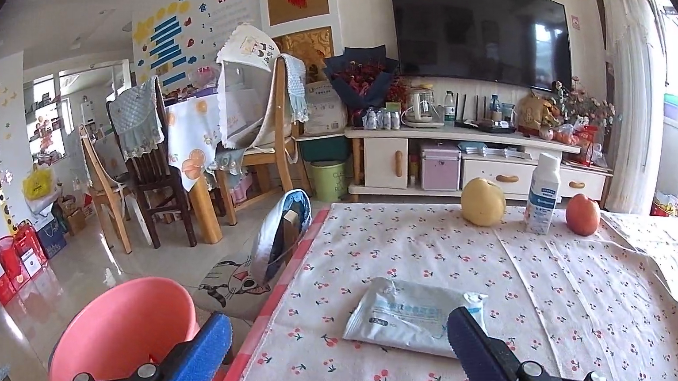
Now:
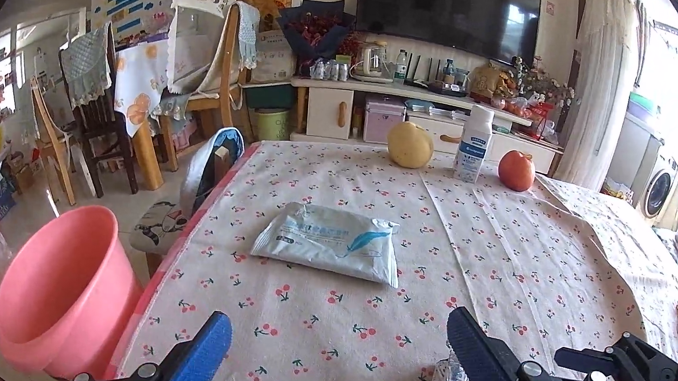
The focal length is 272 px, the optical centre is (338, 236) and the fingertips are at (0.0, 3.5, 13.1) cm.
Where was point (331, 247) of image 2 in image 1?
[426, 327]
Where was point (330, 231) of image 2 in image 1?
[423, 310]
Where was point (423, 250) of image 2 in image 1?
[510, 319]
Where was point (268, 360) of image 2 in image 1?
out of view
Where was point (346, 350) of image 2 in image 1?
out of view
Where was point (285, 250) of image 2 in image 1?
[380, 334]
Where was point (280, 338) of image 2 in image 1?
out of view
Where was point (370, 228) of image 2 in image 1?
[462, 304]
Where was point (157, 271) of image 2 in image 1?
[239, 353]
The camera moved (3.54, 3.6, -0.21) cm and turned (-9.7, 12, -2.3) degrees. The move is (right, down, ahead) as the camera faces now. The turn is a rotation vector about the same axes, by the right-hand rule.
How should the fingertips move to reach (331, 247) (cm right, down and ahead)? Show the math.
In image 1: (426, 327)
Lens distortion: too large to triangulate
Estimated depth ~ 26.4 cm
Right of the camera = (x - centre x) * depth / focal length = (331 - 338) * 26.4 / 272 = -0.7 cm
Down from the camera = (y - centre y) * depth / focal length = (247 - 236) * 26.4 / 272 = 1.1 cm
From the fingertips = (right, down, depth) - fingertips = (-0.7, 1.1, 26.4) - (0.0, 3.5, 13.1) = (-0.7, -2.4, 13.3) cm
If I closed now, would that point be between the fingertips? no
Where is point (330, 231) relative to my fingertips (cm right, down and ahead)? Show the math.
In image 1: (423, 310)
Lens distortion: too large to triangulate
Estimated depth ~ 28.1 cm
Right of the camera = (x - centre x) * depth / focal length = (330 - 338) * 28.1 / 272 = -0.8 cm
Down from the camera = (y - centre y) * depth / focal length = (231 - 236) * 28.1 / 272 = -0.5 cm
From the fingertips = (right, down, depth) - fingertips = (-0.8, -0.5, 28.1) - (0.0, 3.5, 13.1) = (-0.8, -4.0, 15.0) cm
If I closed now, would that point be between the fingertips? no
